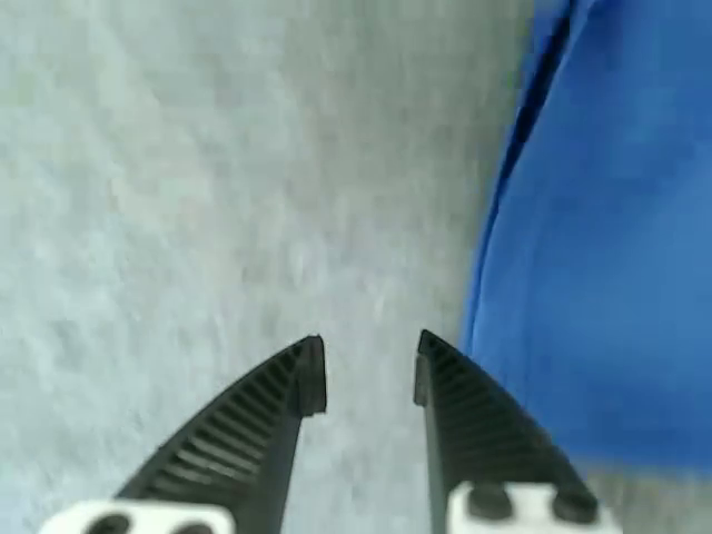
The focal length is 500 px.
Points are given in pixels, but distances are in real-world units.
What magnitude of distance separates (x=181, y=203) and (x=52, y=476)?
125 millimetres

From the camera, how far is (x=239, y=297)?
0.174 m

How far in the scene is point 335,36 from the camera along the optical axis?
5.80 inches

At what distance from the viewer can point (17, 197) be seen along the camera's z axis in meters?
0.164

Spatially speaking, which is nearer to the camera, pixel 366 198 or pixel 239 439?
pixel 239 439

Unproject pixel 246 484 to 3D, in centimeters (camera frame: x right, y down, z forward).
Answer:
(-1.8, 3.5, 8.2)

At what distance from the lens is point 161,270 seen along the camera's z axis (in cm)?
17.1

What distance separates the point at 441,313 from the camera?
0.577 ft

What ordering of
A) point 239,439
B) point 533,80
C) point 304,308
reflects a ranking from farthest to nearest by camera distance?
point 304,308, point 533,80, point 239,439

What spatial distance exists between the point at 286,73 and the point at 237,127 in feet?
0.073

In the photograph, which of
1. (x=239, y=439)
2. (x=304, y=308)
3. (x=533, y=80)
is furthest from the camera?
(x=304, y=308)

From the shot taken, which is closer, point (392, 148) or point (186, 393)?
point (392, 148)

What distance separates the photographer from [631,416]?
0.186 m

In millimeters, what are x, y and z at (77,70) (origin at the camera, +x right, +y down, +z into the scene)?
(-83, -59, 151)

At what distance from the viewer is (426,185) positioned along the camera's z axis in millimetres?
162

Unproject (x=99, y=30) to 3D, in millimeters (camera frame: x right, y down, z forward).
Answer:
(-74, -69, 147)

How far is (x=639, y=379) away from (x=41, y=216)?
21.3cm

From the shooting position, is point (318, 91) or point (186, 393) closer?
point (318, 91)

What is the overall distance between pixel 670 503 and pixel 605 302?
9.4 centimetres

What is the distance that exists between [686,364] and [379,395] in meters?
0.109

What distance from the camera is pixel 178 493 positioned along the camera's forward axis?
79 millimetres

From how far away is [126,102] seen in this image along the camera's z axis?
0.154 m

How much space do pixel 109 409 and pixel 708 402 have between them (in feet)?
0.721
